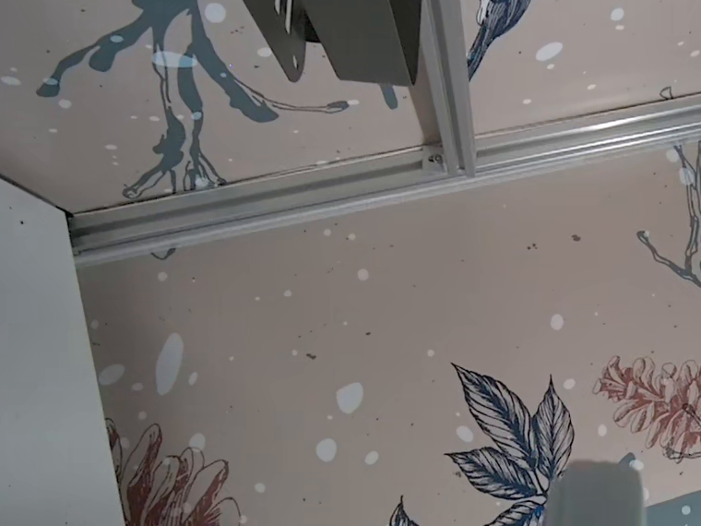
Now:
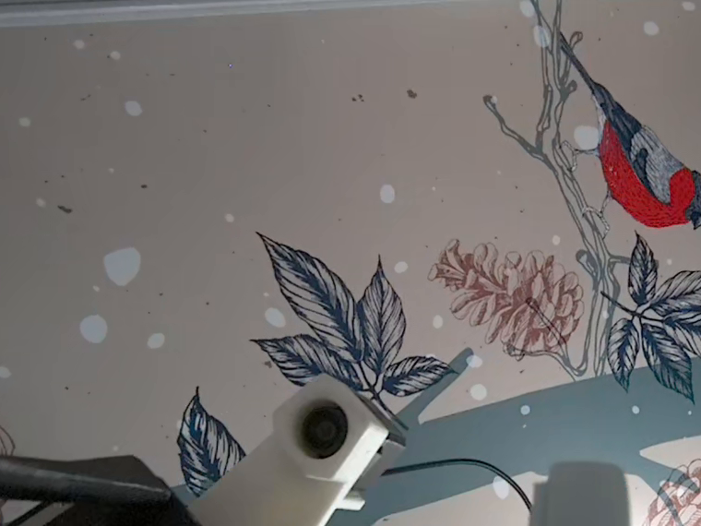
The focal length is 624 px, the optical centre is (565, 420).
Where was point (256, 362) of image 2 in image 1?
[448, 472]
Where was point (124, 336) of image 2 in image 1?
[347, 454]
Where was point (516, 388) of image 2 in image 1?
[677, 489]
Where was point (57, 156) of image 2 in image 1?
[308, 316]
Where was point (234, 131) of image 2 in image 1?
[436, 284]
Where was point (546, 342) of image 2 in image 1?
out of view
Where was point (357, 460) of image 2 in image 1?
moved
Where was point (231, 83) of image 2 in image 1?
[434, 247]
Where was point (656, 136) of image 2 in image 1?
out of view
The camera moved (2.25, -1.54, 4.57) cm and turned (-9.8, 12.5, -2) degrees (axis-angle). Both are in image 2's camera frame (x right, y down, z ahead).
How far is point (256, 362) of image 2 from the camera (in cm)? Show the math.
Same point in image 1: (448, 472)
Lens distortion: small
Corrected for the turn = (448, 472) rotated by (9.8, -12.5, 2) degrees = (298, 358)
Disparity in x = 298 - 256 = 42 px
Pixels from centre = 298 - 565 = -267 px
Depth = (focal length * move right - pixels from centre * move ahead) / disparity = (624 * 2.25 - (-267) * 4.57) / 42 = (1404 - (-1220.19)) / 42 = 2624.19 / 42 = 62.5 cm
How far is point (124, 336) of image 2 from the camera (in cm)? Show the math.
Same point in image 1: (347, 454)
Lens distortion: small
Corrected for the turn = (347, 454) rotated by (9.8, -12.5, 2) degrees = (177, 333)
Disparity in x = 177 - 124 = 53 px
Pixels from centre = 177 - 565 = -388 px
Depth = (focal length * move right - pixels from centre * move ahead) / disparity = (624 * 2.25 - (-388) * 4.57) / 53 = (1404 - (-1773.16)) / 53 = 3177.16 / 53 = 59.9 cm
